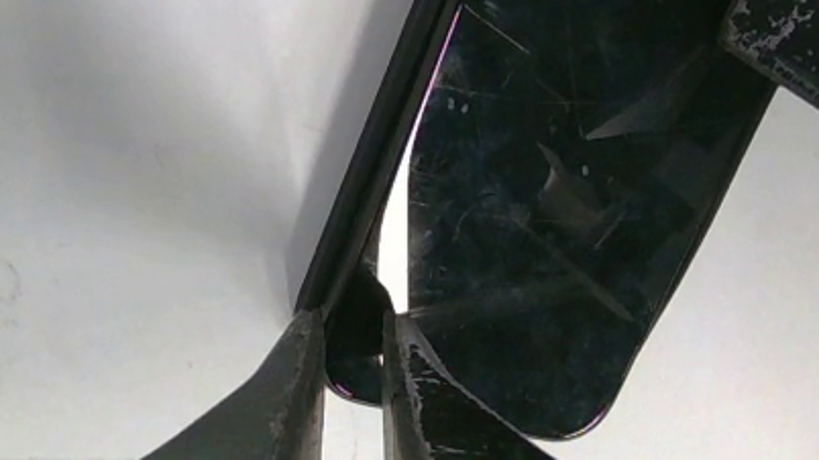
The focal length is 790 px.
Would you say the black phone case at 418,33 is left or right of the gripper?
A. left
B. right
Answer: B
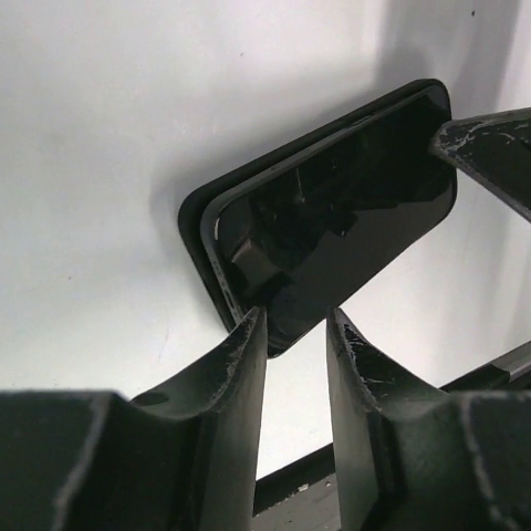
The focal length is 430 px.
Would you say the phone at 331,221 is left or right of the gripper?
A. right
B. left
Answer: A
